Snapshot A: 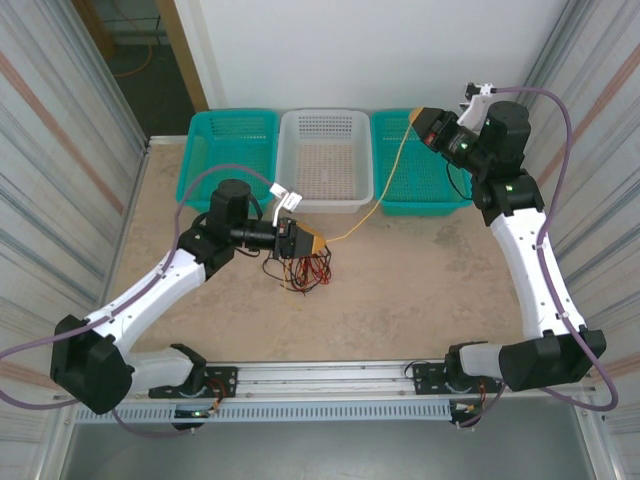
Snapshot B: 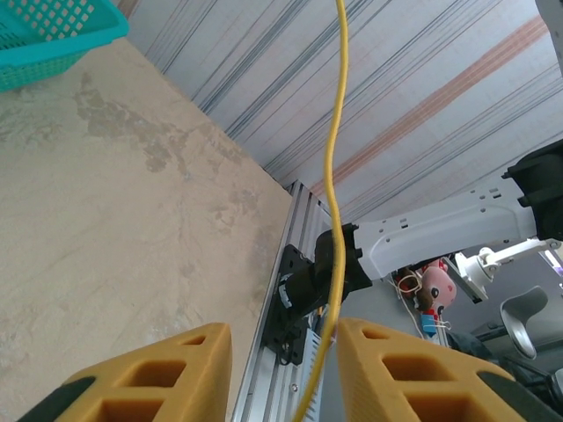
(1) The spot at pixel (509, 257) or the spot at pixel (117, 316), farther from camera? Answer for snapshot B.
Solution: the spot at pixel (509, 257)
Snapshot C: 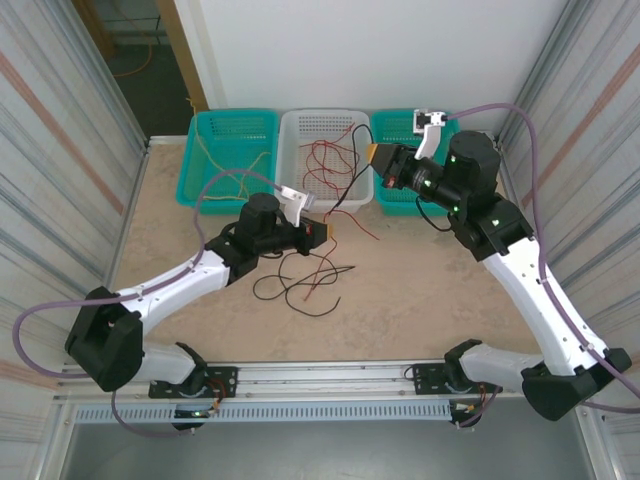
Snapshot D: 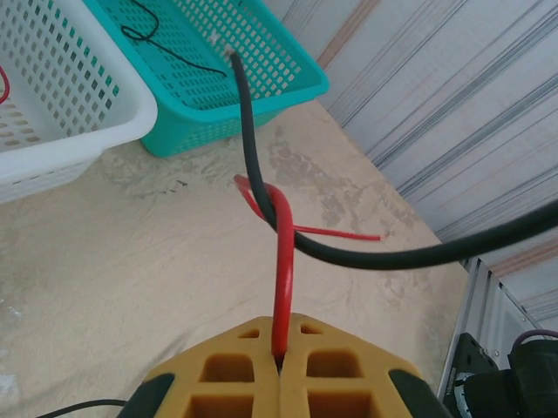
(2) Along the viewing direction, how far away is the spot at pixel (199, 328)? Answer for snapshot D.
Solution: 11.5 inches
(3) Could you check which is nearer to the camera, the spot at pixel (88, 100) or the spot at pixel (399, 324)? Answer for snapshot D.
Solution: the spot at pixel (88, 100)
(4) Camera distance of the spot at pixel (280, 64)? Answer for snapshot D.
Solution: 18.4 inches
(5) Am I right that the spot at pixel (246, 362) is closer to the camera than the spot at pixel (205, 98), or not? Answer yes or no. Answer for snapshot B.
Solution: yes
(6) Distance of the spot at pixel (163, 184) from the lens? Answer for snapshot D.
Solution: 13.8 inches
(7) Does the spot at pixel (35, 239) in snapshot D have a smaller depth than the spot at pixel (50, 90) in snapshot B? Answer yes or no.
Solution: yes
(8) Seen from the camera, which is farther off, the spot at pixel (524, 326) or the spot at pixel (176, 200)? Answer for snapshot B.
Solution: the spot at pixel (524, 326)
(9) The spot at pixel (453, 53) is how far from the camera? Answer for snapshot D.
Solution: 21.5 inches
